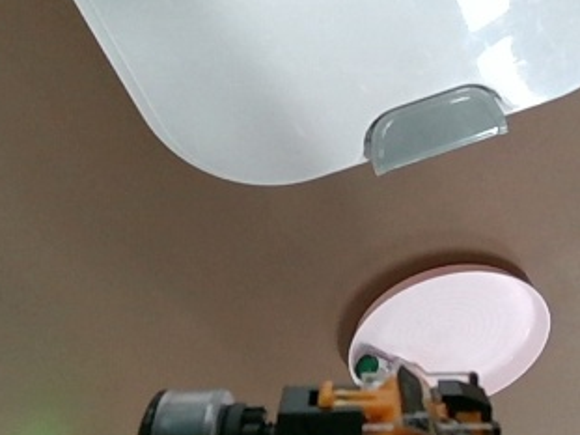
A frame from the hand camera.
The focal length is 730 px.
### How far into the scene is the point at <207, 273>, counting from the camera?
Roughly 571mm from the viewpoint.

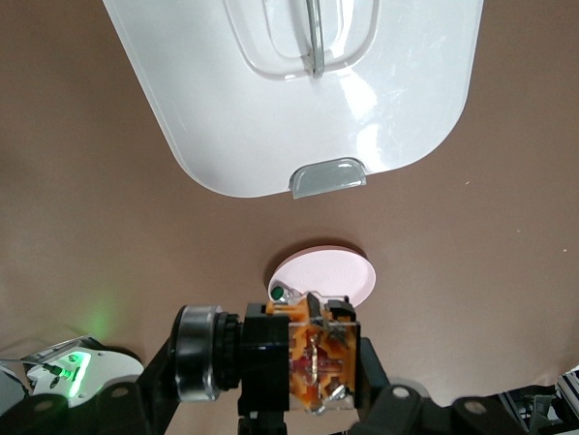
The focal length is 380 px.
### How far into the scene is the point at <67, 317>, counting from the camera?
Roughly 645mm from the viewpoint.

